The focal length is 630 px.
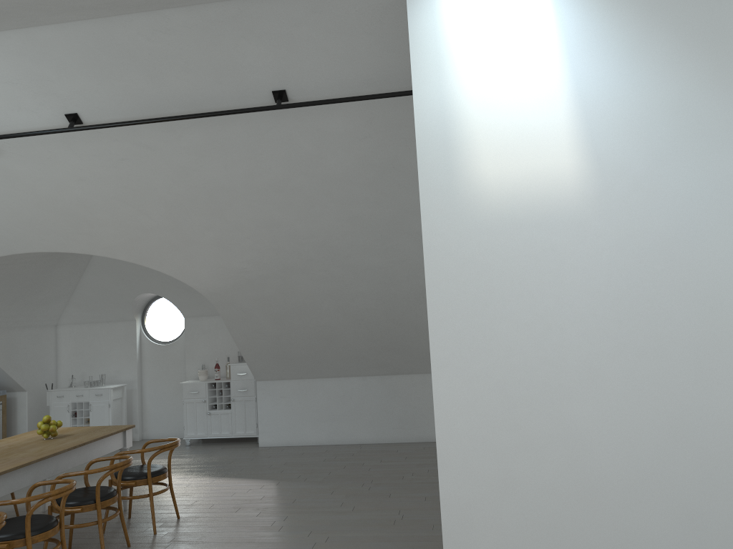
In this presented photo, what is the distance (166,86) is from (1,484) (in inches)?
130

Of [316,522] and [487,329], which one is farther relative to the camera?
[316,522]

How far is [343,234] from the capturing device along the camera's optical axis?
6605mm

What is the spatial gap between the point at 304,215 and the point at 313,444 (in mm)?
3824

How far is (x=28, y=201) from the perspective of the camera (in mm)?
6434

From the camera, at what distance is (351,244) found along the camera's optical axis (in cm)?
672

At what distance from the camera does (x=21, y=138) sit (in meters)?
5.82

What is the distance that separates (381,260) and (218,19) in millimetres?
3049

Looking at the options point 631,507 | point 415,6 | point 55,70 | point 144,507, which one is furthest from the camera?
point 144,507

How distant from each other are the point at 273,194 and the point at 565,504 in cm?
395

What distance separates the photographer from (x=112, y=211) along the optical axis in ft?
21.3

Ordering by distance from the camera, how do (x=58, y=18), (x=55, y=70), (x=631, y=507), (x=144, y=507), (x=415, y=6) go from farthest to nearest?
(x=144, y=507), (x=55, y=70), (x=58, y=18), (x=415, y=6), (x=631, y=507)

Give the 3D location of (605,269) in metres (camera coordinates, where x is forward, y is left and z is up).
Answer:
(3.50, -1.32, -0.08)

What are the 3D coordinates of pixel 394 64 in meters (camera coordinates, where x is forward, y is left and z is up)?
(5.09, -0.22, 1.53)

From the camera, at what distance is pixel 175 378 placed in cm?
1003

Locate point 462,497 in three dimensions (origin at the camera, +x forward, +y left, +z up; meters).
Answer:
(3.51, -0.53, -1.34)

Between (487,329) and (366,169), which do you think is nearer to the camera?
(487,329)

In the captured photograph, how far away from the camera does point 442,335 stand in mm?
3598

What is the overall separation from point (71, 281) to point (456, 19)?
25.1 ft

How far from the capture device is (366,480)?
6.75 m

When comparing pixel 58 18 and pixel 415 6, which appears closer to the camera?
pixel 415 6

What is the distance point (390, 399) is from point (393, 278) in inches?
90.7

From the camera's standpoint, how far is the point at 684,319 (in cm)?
341
